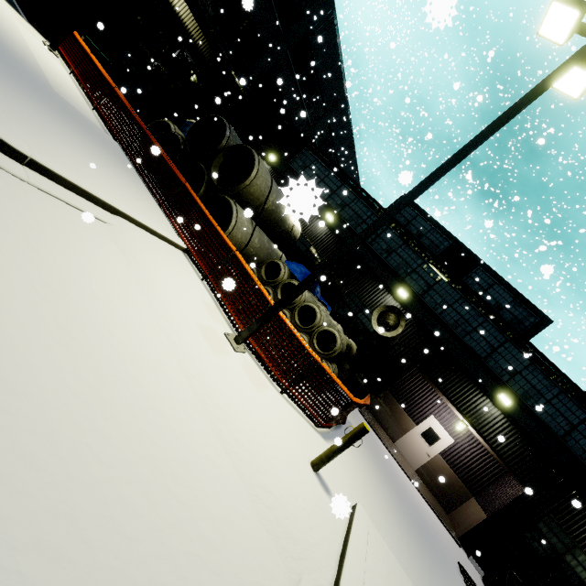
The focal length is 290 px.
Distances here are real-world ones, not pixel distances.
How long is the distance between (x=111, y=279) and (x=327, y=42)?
25.4 m

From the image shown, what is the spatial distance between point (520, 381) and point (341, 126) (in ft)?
87.2

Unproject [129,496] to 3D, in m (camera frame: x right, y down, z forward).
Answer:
(-1.43, 1.78, 2.56)

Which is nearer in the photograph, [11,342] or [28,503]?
[28,503]

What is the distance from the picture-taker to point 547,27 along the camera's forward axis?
645 cm

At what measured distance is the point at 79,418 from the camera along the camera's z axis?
2.66m

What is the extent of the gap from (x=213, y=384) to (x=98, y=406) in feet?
6.56

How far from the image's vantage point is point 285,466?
15.8ft

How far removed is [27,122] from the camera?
5.38 metres

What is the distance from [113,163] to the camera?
319 inches

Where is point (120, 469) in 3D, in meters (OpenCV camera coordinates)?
(-1.56, 1.60, 2.66)

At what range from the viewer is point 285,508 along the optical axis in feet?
13.3

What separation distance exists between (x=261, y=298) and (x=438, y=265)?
11.1 metres

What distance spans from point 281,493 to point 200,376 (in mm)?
2074

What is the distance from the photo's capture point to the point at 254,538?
339cm

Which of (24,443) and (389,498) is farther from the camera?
(389,498)

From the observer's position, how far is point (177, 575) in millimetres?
2430

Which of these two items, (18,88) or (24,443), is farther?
(18,88)

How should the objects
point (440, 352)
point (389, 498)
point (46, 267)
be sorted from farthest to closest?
1. point (440, 352)
2. point (389, 498)
3. point (46, 267)

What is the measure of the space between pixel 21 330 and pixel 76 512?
1717 mm

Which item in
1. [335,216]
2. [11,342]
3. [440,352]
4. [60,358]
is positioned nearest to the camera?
[11,342]

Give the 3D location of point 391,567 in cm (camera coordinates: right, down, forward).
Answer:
(173, 483, 516)

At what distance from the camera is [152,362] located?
4062 millimetres
